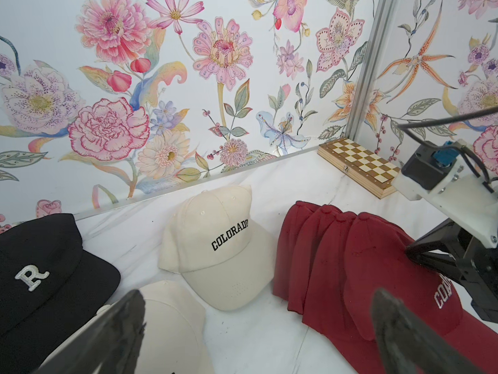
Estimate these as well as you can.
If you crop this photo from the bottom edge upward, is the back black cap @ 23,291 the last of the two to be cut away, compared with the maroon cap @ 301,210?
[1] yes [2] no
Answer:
2
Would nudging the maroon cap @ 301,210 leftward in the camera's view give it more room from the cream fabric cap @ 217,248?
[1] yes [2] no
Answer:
2
